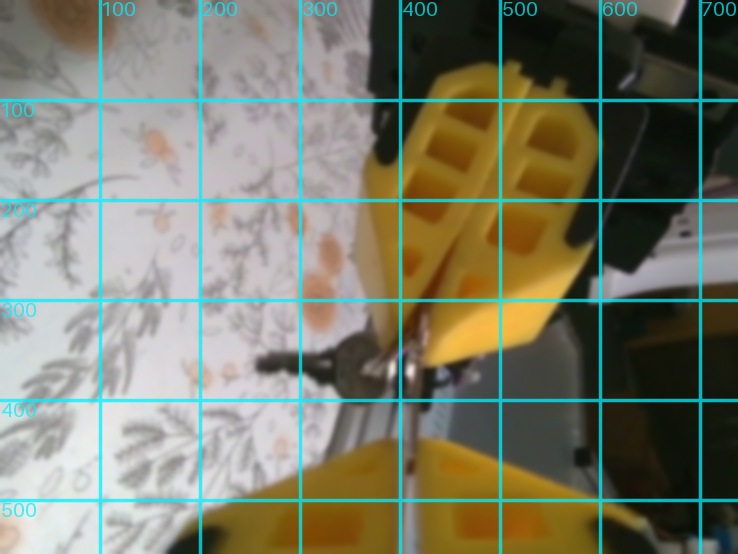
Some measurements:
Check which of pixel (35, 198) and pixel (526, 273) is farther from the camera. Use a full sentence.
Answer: From the camera's viewpoint, the farther of pixel (35, 198) and pixel (526, 273) is pixel (35, 198).
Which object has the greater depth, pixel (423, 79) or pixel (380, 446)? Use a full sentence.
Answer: Of pixel (423, 79) and pixel (380, 446), the one with the larger depth is pixel (423, 79).
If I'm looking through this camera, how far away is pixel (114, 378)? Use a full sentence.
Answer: The depth of pixel (114, 378) is 23.1 cm.
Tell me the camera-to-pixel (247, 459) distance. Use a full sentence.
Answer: In camera coordinates, pixel (247, 459) has a depth of 28.2 cm.
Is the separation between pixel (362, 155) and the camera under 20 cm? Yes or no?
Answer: No.
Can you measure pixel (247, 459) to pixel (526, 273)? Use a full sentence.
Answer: A straight line from pixel (247, 459) to pixel (526, 273) would be 22.1 cm long.
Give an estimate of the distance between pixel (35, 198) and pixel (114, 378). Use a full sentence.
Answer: The direct distance between pixel (35, 198) and pixel (114, 378) works out to 7.9 cm.
